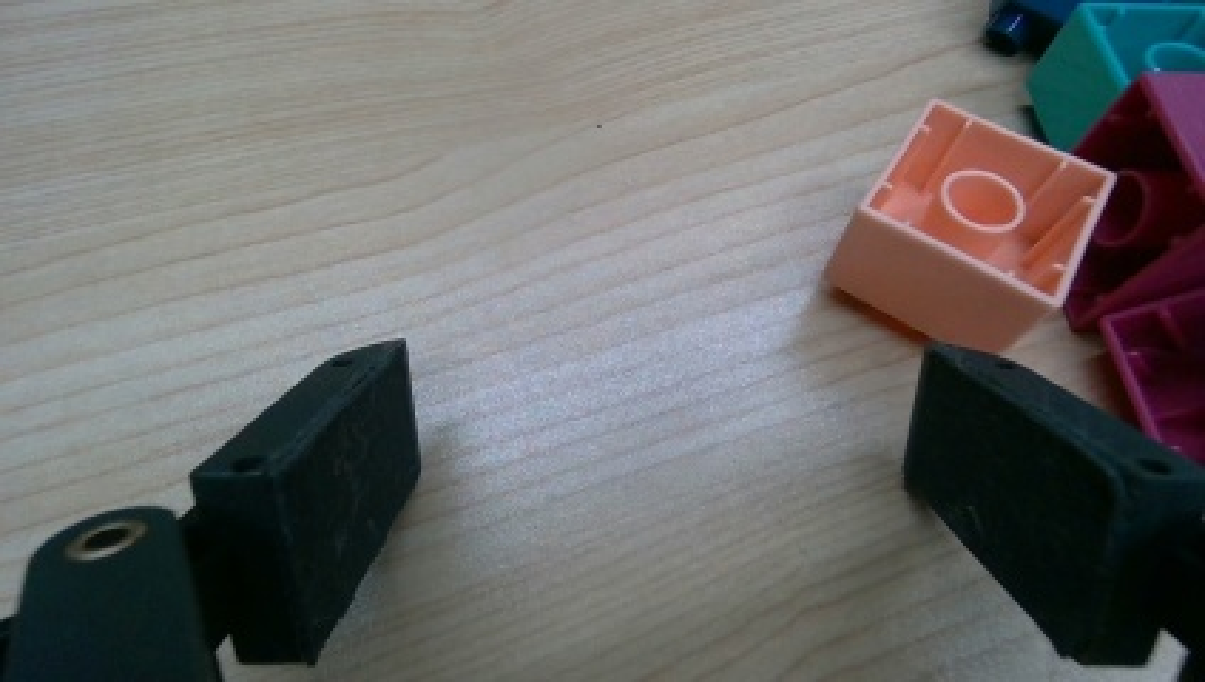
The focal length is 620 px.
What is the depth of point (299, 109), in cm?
14.1
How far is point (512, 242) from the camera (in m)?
0.123
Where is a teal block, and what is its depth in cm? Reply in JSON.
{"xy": [1118, 41], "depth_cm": 12.4}
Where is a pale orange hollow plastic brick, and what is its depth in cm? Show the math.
Pixel: (964, 240)
Opposite edges: (924, 333), (1009, 132)
Size in the image = √((1009 − 924)² + (333 − 132)²) = 218 px
True size ≈ 3.7 cm
Depth = focal length × true size ÷ size in the image = 620 × 3.7 ÷ 218 = 10.5 cm
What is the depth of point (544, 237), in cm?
12.4
